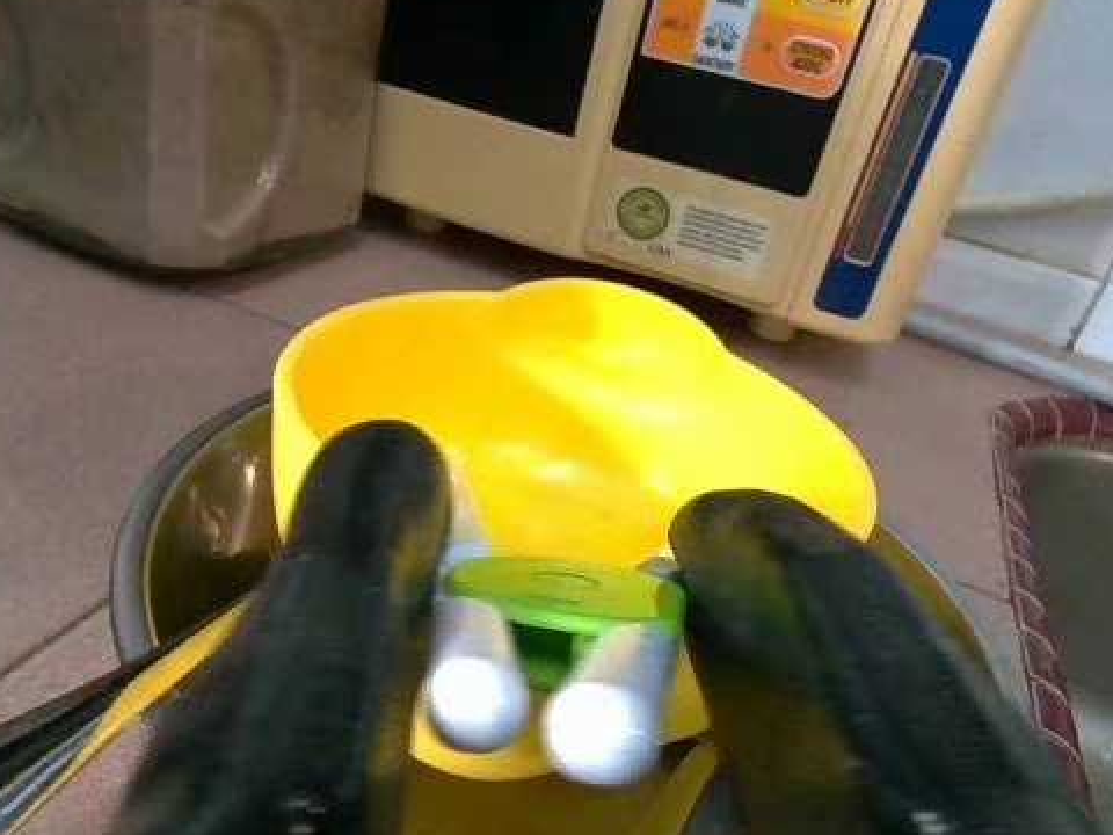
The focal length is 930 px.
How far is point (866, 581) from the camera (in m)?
0.080
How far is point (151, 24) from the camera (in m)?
0.266
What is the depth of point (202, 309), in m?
0.307
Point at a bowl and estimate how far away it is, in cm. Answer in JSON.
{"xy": [592, 404], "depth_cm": 21.9}
